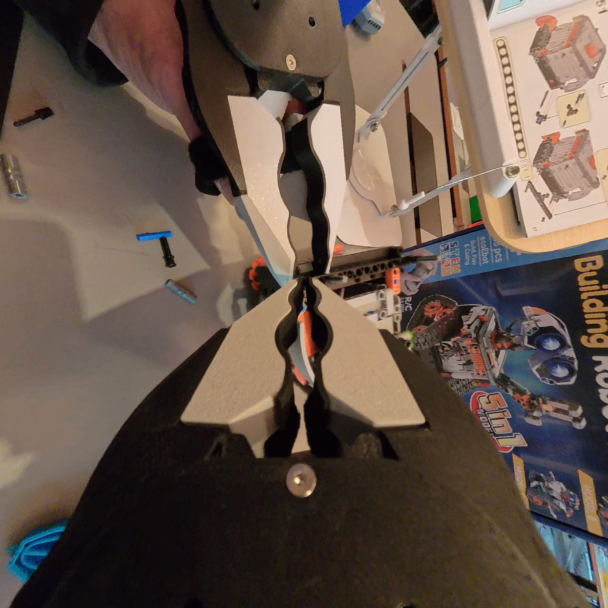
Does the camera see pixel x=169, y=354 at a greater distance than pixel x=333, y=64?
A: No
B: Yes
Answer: B
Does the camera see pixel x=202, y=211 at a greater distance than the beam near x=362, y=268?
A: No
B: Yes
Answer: B
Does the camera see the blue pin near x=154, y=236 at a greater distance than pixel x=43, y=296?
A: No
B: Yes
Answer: B
